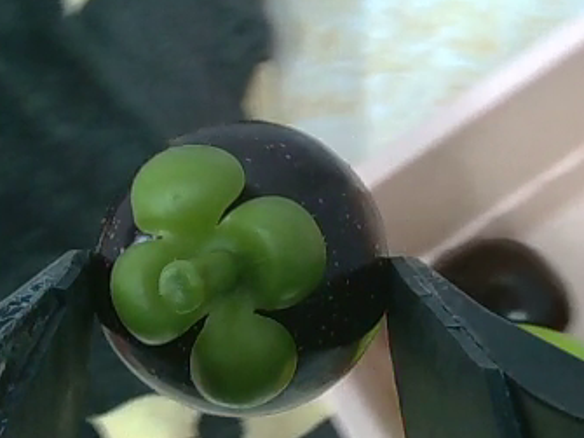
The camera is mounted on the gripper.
The z-distance from the camera to the surface at (516, 143) is 29.8 centimeters.
As far as I can tell, the surface at (459, 184) is 30.1 centimeters from the camera.
The surface at (239, 376) has a depth from the camera of 12.0 centimeters.
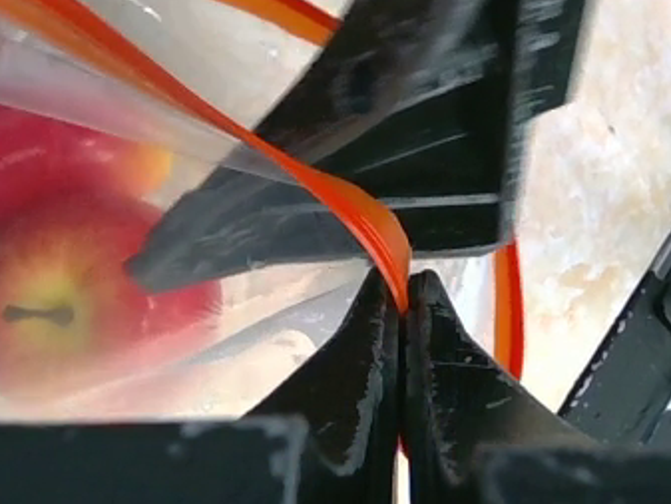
The z-distance from the camera to the surface at (186, 76) is 37.2 centimeters.
As far as I can tell, the surface at (552, 283) is 46.7 centimeters from the camera.
The surface at (315, 78) has a depth from the camera of 12.8 centimeters.
